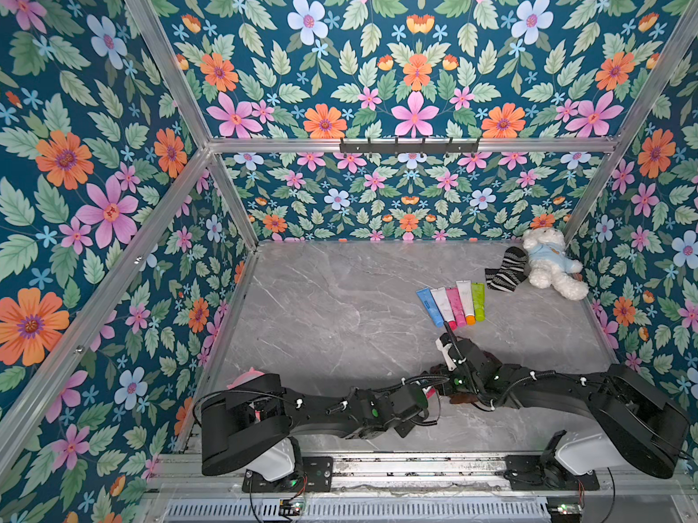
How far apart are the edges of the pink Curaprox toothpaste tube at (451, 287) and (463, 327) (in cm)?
14.9
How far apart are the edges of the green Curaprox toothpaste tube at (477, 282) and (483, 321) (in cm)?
14.4
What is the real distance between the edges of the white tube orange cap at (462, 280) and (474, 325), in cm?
16.4
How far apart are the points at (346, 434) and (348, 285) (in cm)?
58.5
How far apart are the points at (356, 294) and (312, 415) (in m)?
0.596
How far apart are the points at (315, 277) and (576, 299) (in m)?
0.849
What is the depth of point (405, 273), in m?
1.137
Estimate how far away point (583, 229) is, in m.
1.150
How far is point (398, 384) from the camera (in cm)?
66.6
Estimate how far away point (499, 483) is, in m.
0.740
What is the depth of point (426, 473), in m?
0.762
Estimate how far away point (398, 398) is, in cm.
64.9
